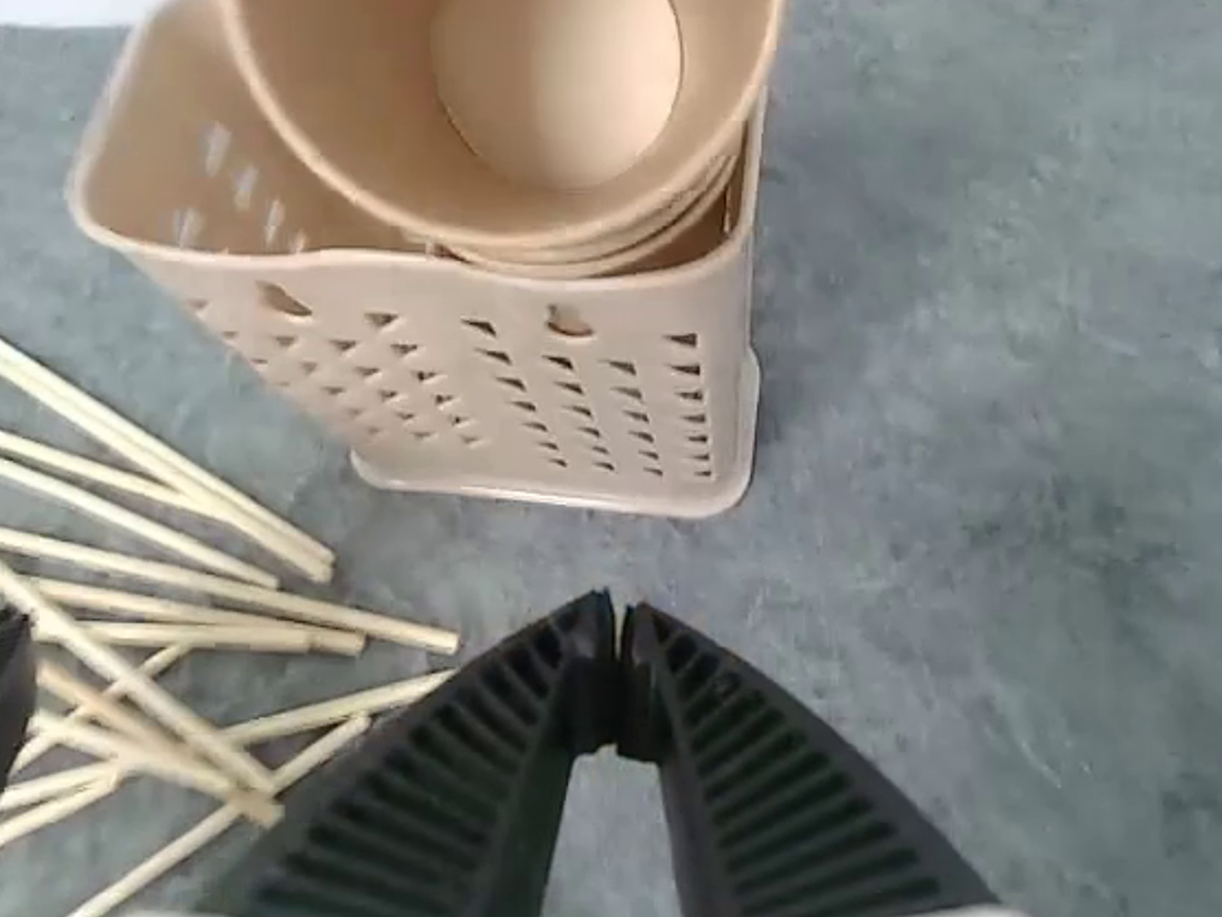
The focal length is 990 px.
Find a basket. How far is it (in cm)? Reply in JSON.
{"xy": [540, 382], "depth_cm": 24.8}
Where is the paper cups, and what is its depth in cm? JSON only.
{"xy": [553, 53], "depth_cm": 20.9}
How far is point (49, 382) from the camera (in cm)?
38.4
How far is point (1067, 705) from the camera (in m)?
0.312
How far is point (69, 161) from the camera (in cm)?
43.5
